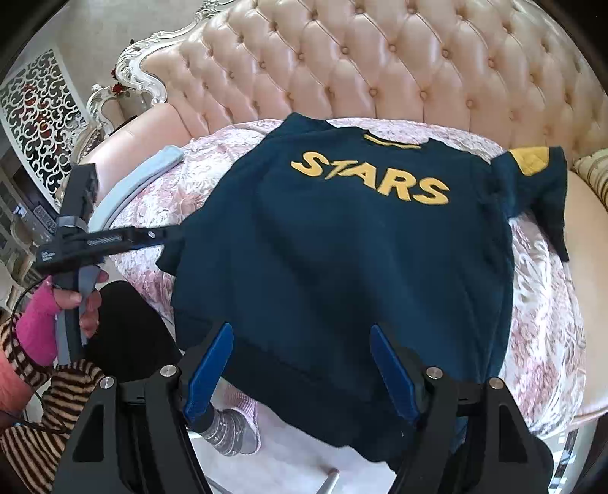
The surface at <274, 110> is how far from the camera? 67.9cm from the camera.
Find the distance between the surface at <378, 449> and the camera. 12.3cm.
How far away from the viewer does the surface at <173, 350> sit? The surface at <173, 350> sits about 31.7cm away.
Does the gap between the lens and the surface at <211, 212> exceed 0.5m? no
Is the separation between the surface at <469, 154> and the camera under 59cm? yes
